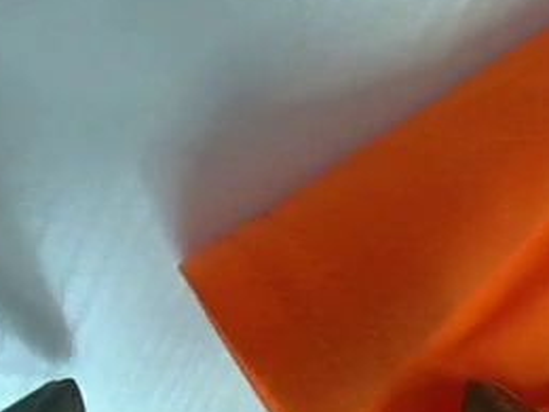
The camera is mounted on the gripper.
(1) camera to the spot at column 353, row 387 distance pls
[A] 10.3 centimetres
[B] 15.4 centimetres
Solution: B
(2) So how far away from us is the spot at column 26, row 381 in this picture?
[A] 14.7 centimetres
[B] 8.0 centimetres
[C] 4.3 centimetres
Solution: A
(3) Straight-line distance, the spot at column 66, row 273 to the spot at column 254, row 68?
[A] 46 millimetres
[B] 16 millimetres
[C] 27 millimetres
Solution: A
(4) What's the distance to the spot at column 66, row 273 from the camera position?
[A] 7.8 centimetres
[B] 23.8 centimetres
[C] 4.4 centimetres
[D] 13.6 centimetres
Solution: D
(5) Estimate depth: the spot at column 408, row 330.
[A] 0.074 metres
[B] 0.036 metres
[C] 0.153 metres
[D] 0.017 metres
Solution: C
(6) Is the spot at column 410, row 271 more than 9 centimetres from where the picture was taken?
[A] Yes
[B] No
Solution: A
